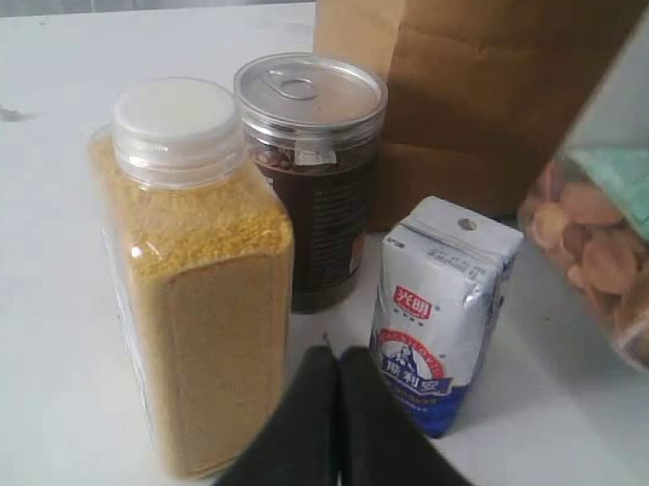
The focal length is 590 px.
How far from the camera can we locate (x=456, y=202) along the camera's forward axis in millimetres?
363

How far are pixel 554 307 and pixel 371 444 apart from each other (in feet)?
0.995

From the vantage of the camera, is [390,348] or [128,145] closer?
[128,145]

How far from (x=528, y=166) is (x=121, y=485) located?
0.900ft

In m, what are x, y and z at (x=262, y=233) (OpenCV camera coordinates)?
(-0.019, -0.003, 0.185)

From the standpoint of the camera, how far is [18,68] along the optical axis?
53.8 centimetres

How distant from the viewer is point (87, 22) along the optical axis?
0.633 meters

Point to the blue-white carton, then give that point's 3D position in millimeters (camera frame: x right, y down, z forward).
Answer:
[444, 318], at (46, 29, 228)

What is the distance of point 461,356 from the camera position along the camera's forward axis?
0.240 m

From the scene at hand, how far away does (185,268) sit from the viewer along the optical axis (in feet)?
0.571

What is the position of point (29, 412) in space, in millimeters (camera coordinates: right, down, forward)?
(-131, 75, 270)

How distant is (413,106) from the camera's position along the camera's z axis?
310 mm

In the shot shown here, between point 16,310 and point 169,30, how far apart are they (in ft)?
1.341

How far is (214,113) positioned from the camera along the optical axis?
0.185 metres

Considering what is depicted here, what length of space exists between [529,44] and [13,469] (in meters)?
0.302

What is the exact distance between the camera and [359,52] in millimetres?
318

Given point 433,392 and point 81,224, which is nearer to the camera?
point 433,392

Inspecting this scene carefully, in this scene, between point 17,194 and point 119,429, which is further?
point 17,194
